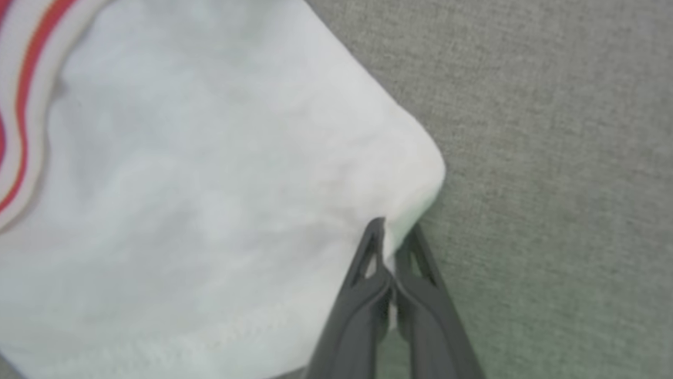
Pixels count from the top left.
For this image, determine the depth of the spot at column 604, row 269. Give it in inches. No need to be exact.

About 4 in

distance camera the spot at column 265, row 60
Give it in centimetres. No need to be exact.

About 12 cm

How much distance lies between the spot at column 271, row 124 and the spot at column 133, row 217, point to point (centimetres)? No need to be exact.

About 4 cm

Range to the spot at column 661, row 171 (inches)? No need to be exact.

About 4 in

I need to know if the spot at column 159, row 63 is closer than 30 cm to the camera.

Yes

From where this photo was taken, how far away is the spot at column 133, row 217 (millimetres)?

About 105 mm

